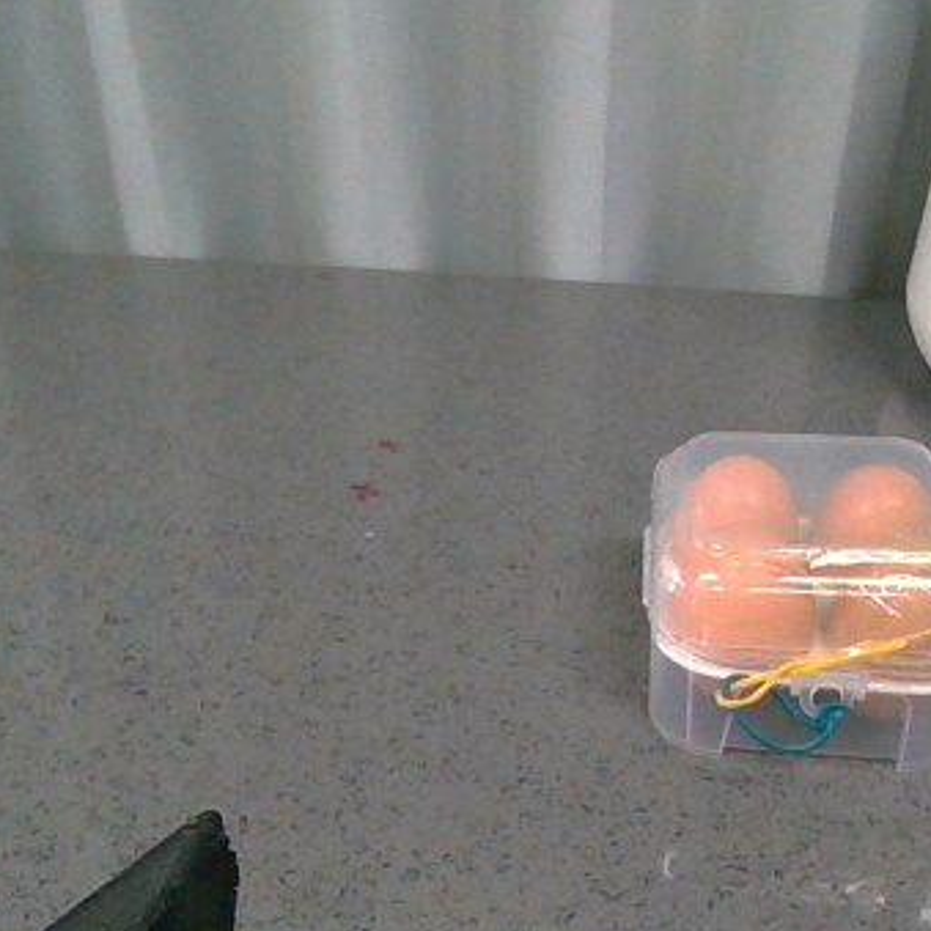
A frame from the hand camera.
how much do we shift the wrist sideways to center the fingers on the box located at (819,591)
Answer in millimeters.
right by 57
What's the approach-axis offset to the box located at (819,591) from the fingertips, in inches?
7.5
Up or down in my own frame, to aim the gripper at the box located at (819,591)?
down
